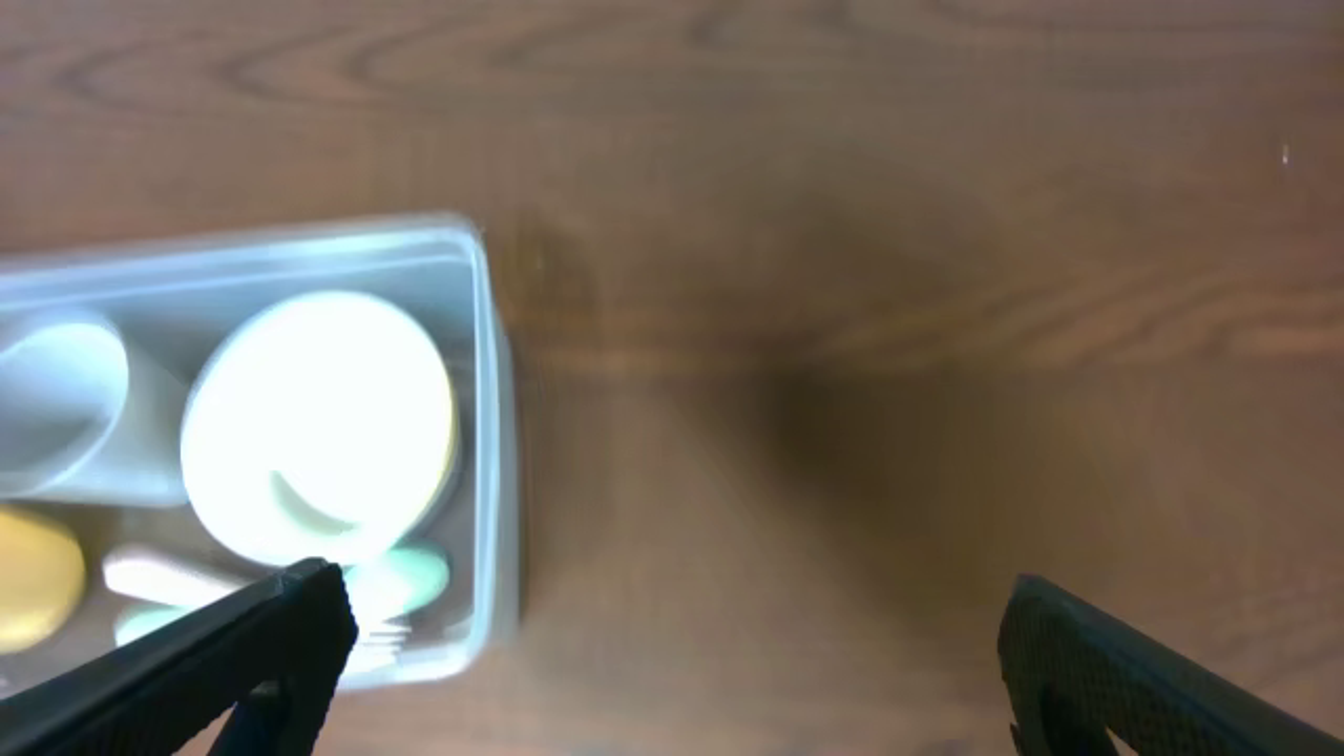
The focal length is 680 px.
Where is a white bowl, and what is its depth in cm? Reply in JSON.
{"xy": [320, 423], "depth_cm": 32.5}
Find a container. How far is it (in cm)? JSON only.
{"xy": [179, 290], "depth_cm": 30.5}
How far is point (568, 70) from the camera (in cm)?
46.3
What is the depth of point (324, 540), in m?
0.300
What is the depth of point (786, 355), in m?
0.380
